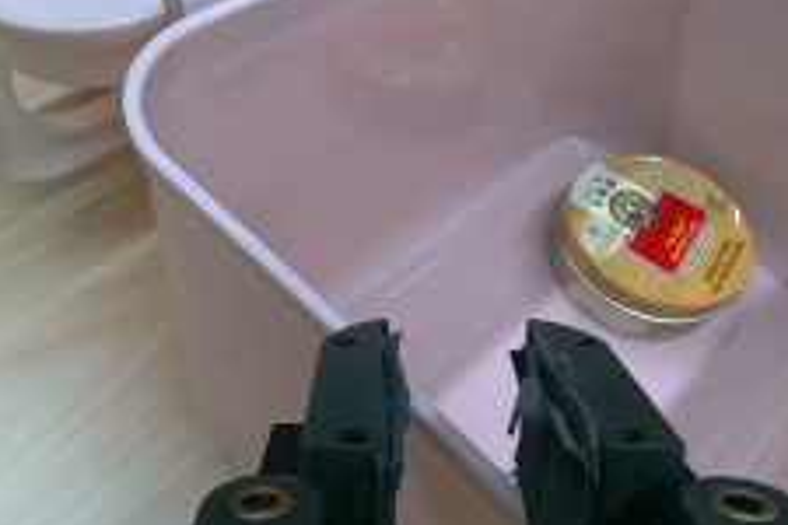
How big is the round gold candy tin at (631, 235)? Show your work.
Physical span ~ 6.5 cm
Opposite edges: (569, 194), (730, 300)
Apparent span = sqrt((730 - 569)**2 + (300 - 194)**2) = 193 px
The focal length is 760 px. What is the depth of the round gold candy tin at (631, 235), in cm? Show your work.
Depth = focal length * physical span / apparent span = 760 * 6.5 / 193 = 25.6 cm
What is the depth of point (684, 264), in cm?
26.0
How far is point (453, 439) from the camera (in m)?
0.095
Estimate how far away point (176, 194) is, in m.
0.107
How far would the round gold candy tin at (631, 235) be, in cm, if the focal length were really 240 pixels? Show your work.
Depth = focal length * physical span / apparent span = 240 * 6.5 / 193 = 8.1 cm
